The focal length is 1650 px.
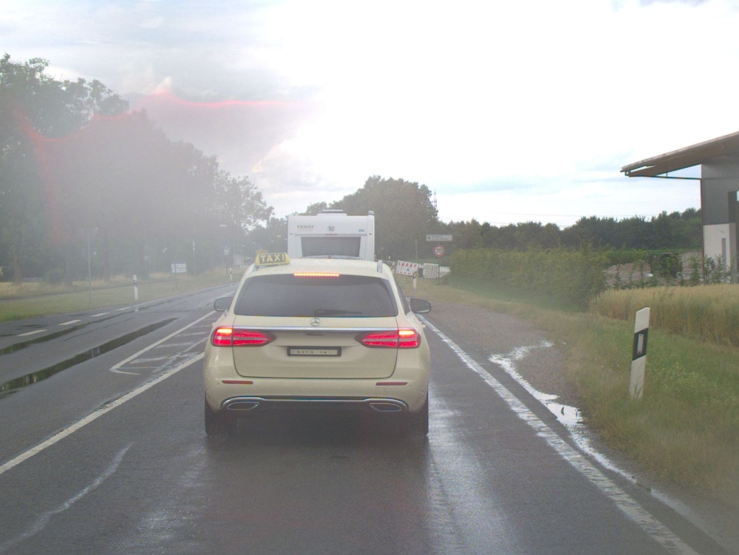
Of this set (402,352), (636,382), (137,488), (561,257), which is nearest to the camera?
(137,488)

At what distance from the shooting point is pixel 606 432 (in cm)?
1393

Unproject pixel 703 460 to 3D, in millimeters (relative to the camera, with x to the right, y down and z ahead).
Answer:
(2229, 1214, 11038)

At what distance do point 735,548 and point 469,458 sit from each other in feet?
13.4

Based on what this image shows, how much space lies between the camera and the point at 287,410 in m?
12.4

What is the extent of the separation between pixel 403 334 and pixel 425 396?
496mm

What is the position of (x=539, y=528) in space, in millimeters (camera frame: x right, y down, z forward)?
(931, 1370, 9063)

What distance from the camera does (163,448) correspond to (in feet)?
41.1

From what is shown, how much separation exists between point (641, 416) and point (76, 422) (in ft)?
16.7

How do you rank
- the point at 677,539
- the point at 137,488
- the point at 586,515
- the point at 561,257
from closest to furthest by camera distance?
the point at 677,539
the point at 586,515
the point at 137,488
the point at 561,257

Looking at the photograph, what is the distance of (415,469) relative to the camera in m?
12.2

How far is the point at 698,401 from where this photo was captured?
14955mm

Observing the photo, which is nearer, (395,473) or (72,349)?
(395,473)

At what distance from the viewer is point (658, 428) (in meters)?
12.7

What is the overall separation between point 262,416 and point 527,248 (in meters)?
63.7

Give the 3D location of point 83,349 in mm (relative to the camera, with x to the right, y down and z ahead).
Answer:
(-4632, 1159, 26676)

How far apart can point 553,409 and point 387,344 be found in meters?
3.20

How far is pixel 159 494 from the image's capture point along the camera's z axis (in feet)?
33.8

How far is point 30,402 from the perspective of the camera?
1702cm

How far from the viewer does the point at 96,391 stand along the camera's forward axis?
18.4 m

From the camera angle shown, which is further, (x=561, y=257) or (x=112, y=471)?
(x=561, y=257)

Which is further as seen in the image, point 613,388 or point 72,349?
point 72,349

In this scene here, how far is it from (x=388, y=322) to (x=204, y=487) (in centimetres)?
250
